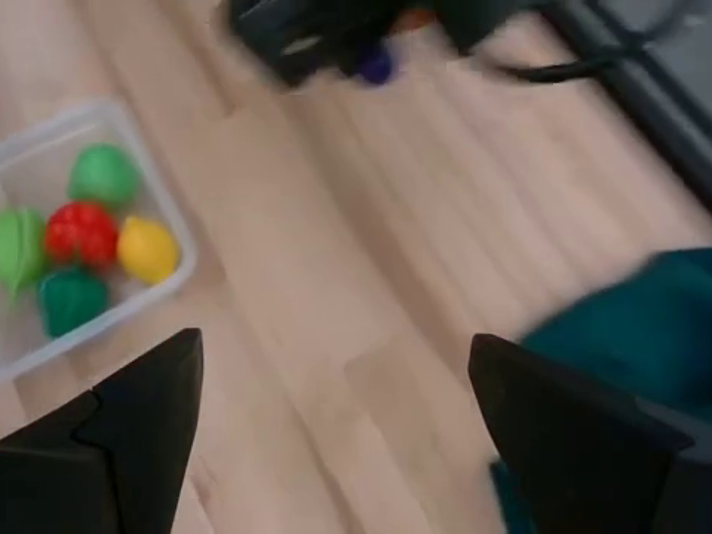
So in this frame, is the gripper off to the right or the left of the yellow lemon seen at 149,254?
right
Which side of the frame should the red tomato seen at 79,230 be slid toward to align with the gripper?
right
